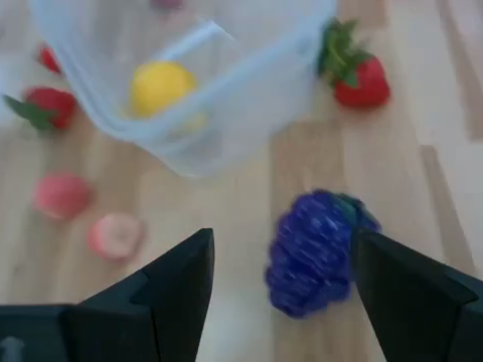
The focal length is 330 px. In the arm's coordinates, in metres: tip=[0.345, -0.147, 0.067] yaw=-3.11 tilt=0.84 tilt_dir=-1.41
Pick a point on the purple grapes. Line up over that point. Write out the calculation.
Purple grapes: pixel (312, 251)
Where the gripper would land: (285, 268)
Error right in the picture ≈ 0.012 m
Error up in the picture ≈ 0.006 m
Picture right, in the arm's axes = (cos(yaw), sin(yaw)) = (cos(-3.11), sin(-3.11)) = (-1.000, -0.032)
Picture up, in the arm's axes = (-sin(yaw), cos(yaw)) = (0.032, -1.000)
Move = error right * picture right + error up * picture up = 0.012 * (-1.000, -0.032) + 0.006 * (0.032, -1.000) = (-0.012, -0.006) m
Goal = tip + move = (0.345, -0.147) + (-0.012, -0.006) = (0.333, -0.153) m
Length of the move = sqrt((-0.012)^2 + (-0.006)^2) = 0.013 m
Lined up to begin with (within 0.02 m)? 0.013 < 0.02, so yes
